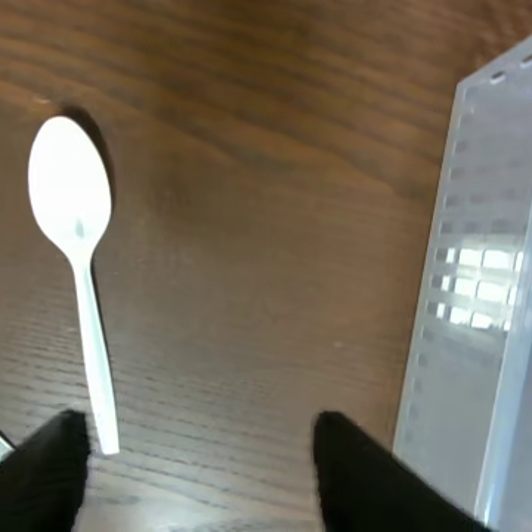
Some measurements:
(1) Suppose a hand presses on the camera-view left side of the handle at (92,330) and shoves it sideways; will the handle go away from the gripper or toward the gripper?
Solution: toward the gripper
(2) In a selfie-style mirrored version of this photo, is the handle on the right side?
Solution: yes
